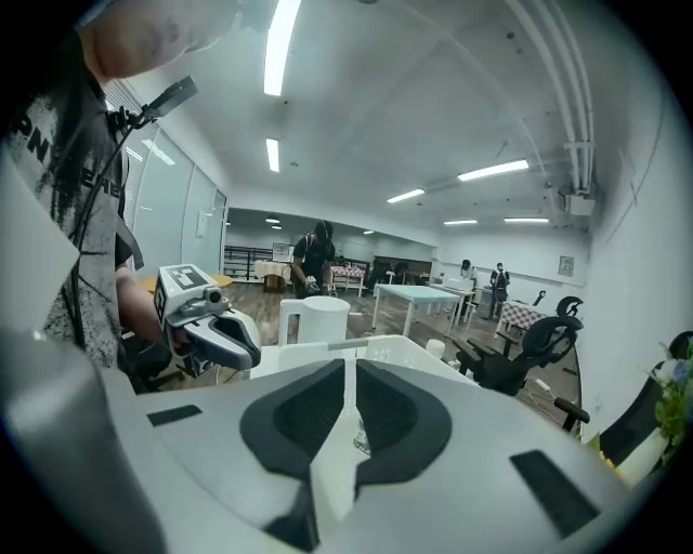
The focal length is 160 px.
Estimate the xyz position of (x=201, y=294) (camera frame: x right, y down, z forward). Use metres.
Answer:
(-0.211, 0.022, 0.190)

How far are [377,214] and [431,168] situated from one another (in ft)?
7.756

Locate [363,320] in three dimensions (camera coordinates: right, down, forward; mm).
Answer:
(277, 767, 3004)

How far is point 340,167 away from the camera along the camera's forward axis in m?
4.026

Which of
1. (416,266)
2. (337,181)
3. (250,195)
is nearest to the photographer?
(250,195)

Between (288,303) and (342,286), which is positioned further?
(342,286)

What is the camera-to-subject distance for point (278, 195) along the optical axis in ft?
14.273

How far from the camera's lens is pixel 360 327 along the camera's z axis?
2732 mm

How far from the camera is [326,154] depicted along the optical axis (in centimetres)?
350.1

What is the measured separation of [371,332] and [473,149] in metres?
4.062

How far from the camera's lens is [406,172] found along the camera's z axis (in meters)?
3.802

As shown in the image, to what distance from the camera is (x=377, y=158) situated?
346.4cm

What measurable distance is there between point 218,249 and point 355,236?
14.099 ft

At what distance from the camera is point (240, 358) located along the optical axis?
0.148 meters

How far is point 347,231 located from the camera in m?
5.654

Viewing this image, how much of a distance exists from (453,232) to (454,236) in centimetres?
18.9

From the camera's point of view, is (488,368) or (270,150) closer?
(488,368)
